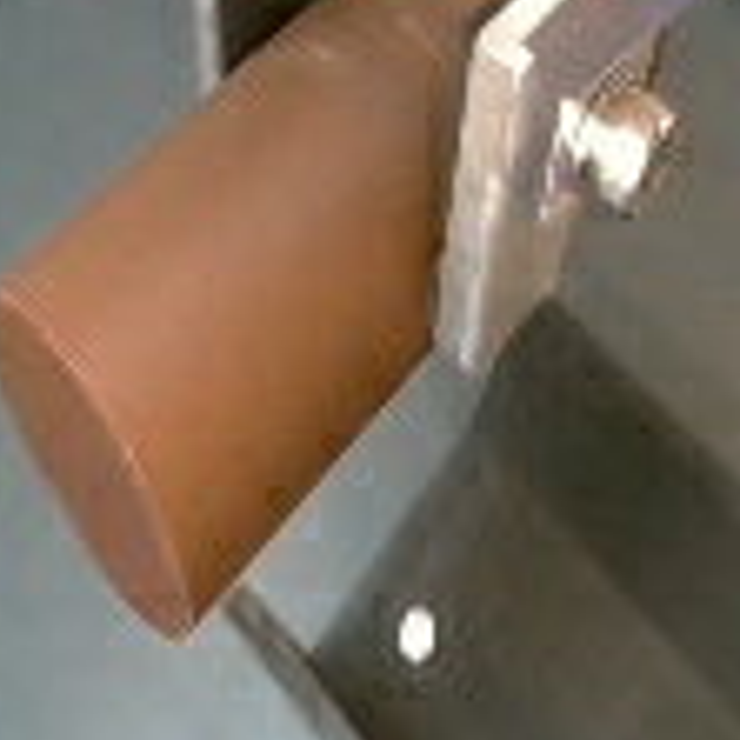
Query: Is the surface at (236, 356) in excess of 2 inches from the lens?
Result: yes
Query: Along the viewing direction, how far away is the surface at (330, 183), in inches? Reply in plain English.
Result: Relative to the camera, the surface at (330, 183) sits at a depth of 5.1 inches.
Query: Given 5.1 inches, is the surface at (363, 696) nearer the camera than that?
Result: no
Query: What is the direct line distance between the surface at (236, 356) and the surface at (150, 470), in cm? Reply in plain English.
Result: The direct distance between the surface at (236, 356) and the surface at (150, 470) works out to 1.4 centimeters.
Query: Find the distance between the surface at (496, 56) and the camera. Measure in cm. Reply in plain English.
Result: The camera is separated from the surface at (496, 56) by 11.0 centimeters.
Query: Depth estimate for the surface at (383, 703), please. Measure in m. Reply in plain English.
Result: The range from the camera to the surface at (383, 703) is 0.296 meters.
